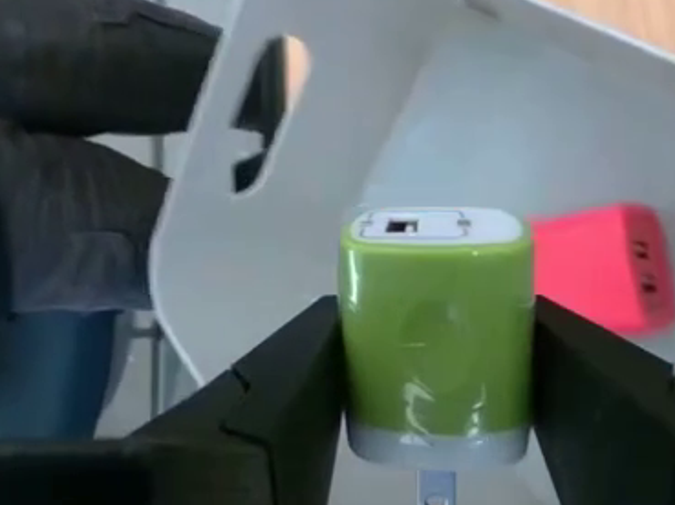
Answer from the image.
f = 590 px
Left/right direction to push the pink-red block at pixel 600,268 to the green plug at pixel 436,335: left.
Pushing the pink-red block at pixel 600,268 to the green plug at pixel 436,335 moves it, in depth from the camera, closer
